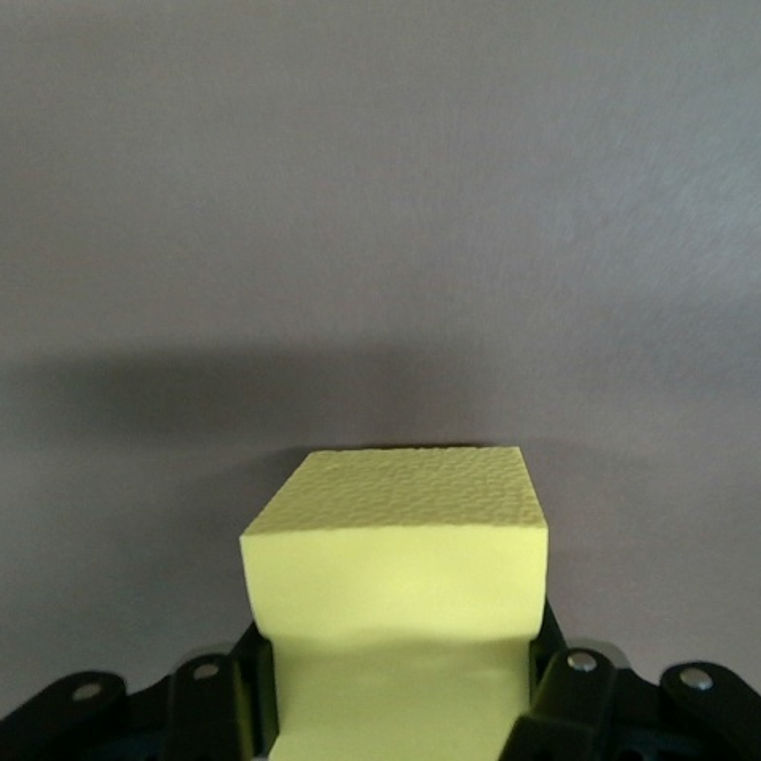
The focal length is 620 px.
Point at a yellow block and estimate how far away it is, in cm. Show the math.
Position in the image: (395, 562)
Edges: (251, 604), (543, 604)
Span in pixels = 543 - 251 = 292 px
Actual span ≈ 5.7 cm
Depth = focal length * actual span / span in pixels = 620 * 5.7 / 292 = 12.1 cm
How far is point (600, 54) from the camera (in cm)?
18.2
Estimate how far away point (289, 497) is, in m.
0.138
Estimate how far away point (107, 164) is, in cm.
19.1
